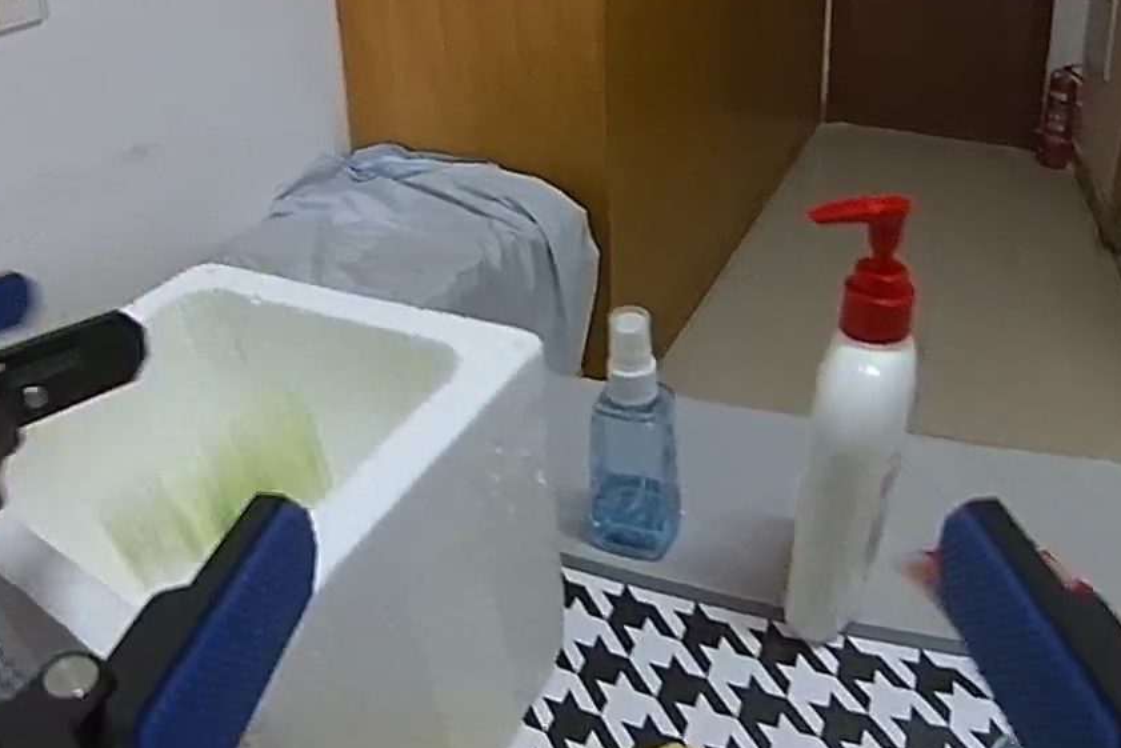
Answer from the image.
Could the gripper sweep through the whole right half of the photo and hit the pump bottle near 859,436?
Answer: yes
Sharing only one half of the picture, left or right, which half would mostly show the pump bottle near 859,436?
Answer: right
